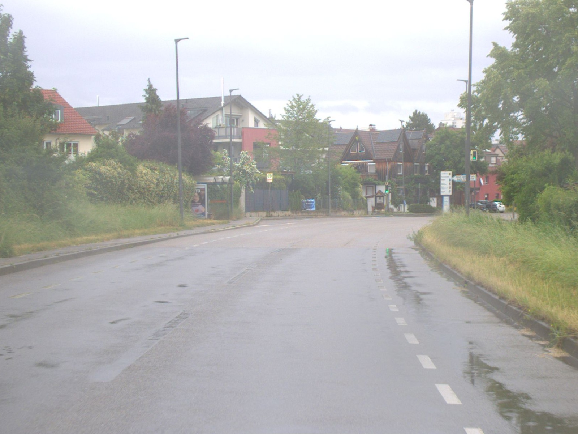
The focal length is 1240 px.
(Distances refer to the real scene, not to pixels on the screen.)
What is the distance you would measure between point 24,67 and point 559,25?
79.8 feet

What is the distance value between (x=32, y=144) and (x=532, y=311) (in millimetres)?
27221

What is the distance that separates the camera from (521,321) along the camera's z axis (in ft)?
52.7

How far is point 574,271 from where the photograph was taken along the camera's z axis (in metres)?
17.5

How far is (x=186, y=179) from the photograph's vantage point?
220 feet

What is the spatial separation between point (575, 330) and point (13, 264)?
44.9ft

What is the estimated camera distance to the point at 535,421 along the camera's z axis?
8712 mm

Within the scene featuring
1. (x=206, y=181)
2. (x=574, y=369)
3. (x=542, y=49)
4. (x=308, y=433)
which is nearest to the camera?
(x=308, y=433)

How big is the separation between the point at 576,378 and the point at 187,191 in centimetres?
5772

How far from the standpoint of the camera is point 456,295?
19.9m

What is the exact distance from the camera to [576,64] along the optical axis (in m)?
49.9

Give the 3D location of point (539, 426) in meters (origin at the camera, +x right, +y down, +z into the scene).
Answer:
(1.69, 1.40, 8.34)

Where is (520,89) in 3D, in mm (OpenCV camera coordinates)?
(9489, -5175, 50696)

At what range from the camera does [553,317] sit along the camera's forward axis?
14246 mm

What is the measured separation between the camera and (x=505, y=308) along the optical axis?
17371 millimetres

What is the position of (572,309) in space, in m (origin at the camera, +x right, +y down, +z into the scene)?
(3.28, 1.06, 14.29)

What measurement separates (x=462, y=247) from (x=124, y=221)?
16.8 m

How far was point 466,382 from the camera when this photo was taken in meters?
10.7

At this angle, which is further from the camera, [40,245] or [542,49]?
[542,49]

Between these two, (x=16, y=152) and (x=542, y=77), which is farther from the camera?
(x=542, y=77)

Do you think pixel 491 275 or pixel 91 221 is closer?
pixel 491 275

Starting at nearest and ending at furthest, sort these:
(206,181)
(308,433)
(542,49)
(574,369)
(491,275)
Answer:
(308,433) → (574,369) → (491,275) → (542,49) → (206,181)

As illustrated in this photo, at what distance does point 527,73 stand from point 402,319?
3623 centimetres
